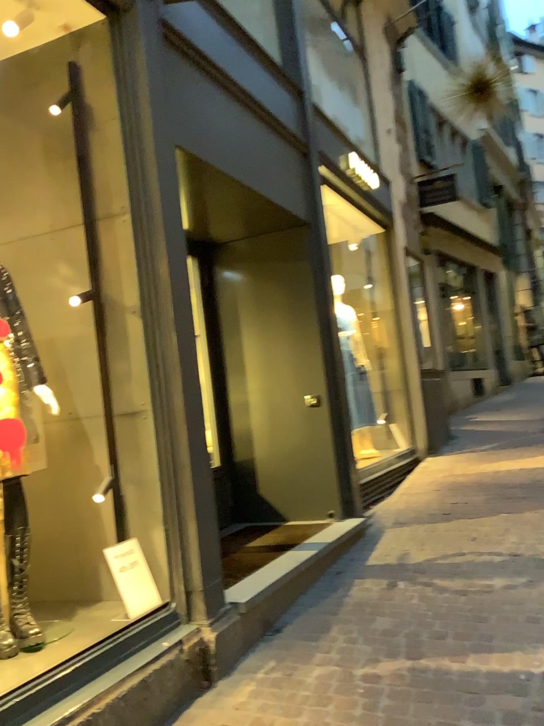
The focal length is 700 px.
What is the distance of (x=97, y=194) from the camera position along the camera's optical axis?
3.24 meters

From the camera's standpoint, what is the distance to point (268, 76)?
4.75m

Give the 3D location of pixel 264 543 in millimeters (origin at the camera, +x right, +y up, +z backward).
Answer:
(-44, -1119, -4325)

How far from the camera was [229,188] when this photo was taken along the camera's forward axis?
4175 millimetres

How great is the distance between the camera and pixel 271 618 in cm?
347

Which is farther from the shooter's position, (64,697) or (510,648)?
(510,648)

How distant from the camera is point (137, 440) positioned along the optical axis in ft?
10.3

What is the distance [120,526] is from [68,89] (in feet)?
6.79

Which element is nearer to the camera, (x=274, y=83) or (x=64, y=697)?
(x=64, y=697)

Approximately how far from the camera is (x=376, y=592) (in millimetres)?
3684

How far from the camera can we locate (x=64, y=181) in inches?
131

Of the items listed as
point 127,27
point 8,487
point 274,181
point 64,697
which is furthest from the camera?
point 274,181

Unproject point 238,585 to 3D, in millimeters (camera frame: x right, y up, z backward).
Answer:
(-171, -1141, -3561)

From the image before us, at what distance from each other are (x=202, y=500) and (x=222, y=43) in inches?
111

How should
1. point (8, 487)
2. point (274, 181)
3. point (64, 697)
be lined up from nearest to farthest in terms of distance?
point (64, 697), point (8, 487), point (274, 181)

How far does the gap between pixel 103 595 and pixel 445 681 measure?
153 cm

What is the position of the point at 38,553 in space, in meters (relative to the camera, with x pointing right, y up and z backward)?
(-1.08, -0.88, -3.20)

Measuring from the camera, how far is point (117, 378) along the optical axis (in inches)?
125

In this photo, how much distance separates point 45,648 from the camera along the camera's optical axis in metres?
2.51

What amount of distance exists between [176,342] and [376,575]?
184 centimetres

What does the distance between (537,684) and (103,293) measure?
94.1 inches

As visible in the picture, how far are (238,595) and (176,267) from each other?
1637 mm
